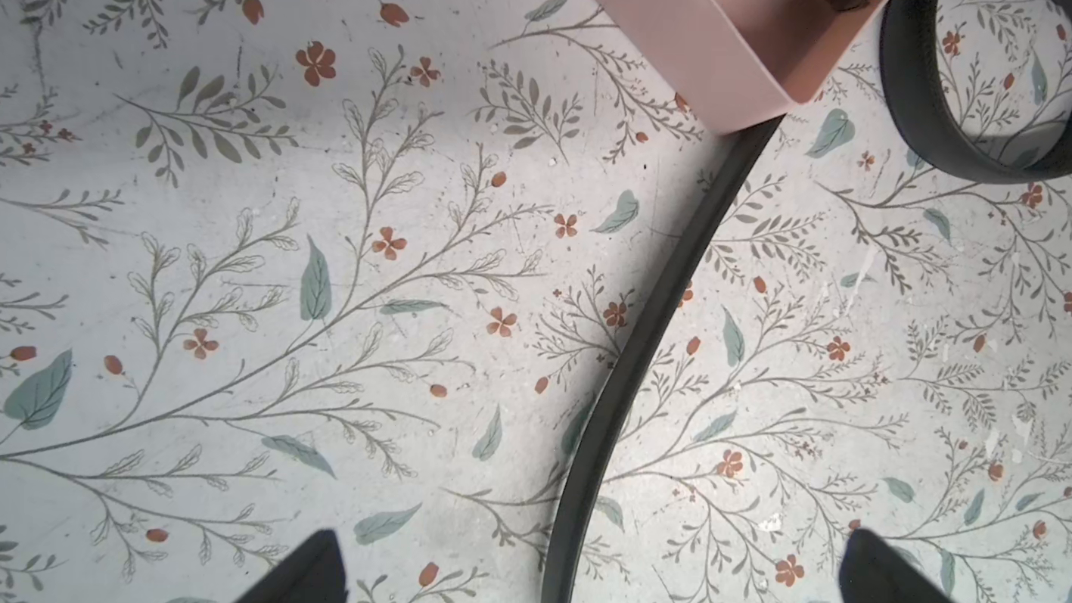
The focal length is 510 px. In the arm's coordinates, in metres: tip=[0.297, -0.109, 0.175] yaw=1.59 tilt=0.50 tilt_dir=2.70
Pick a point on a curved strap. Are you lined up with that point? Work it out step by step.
Curved strap: at (623, 385)
Going straight down, the gripper lands at: (513, 369)
Offset right in the image ~ 0.051 m
Offset up in the image ~ -0.006 m
Image right, in the arm's axes = (cos(yaw), sin(yaw)) = (cos(1.59), sin(1.59)) = (-0.019, 1.000)
Image up, in the arm's axes = (-sin(yaw), cos(yaw)) = (-1.000, -0.019)
Move = offset right * image right + offset up * image up = 0.051 * (-0.019, 1.000) + (-0.006) * (-1.000, -0.019) = (0.005, 0.051) m
Target = tip + move = (0.297, -0.109) + (0.005, 0.051) = (0.302, -0.058) m
Length of the move = sqrt(0.005**2 + 0.051**2) = 0.051 m
Lined up (within 0.02 m)? 0.051 >= 0.02, so no
